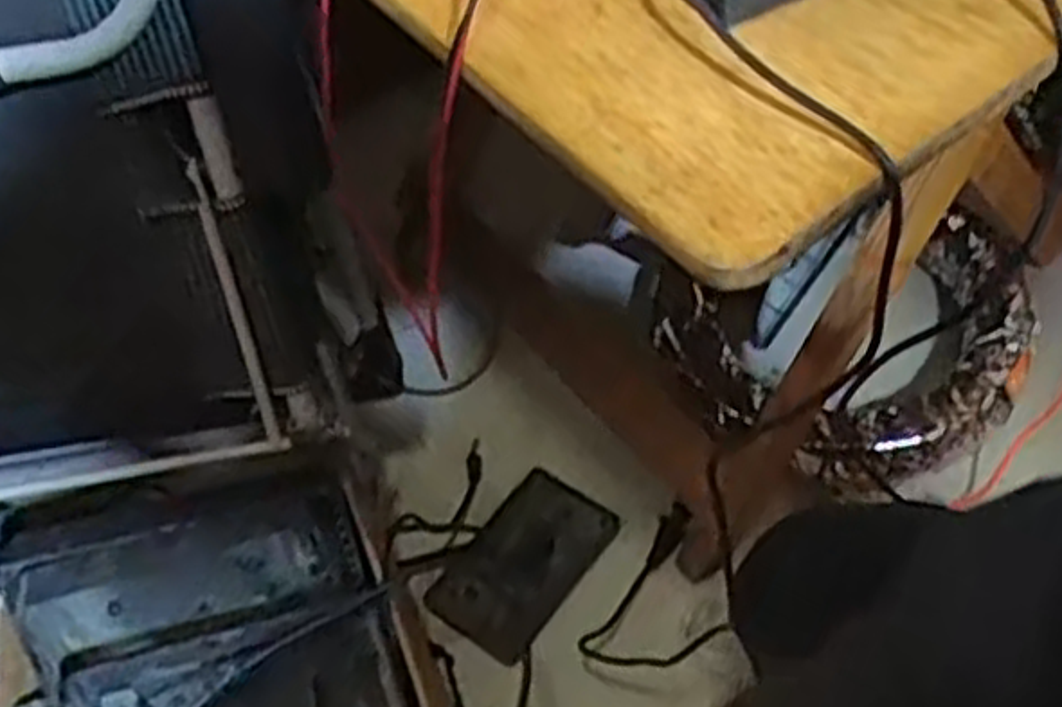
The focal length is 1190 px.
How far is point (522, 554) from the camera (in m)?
1.008
